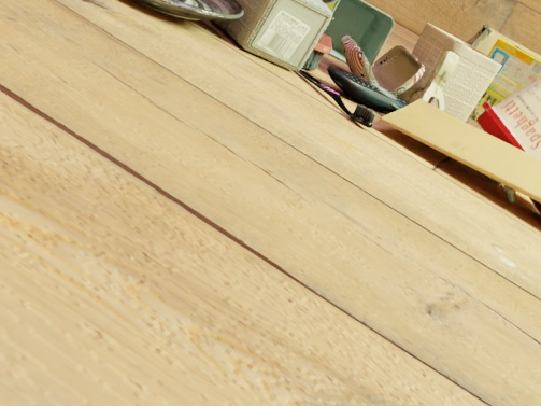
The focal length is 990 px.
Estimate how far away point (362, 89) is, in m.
1.112
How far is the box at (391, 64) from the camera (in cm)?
125.6
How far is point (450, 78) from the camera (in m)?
1.256
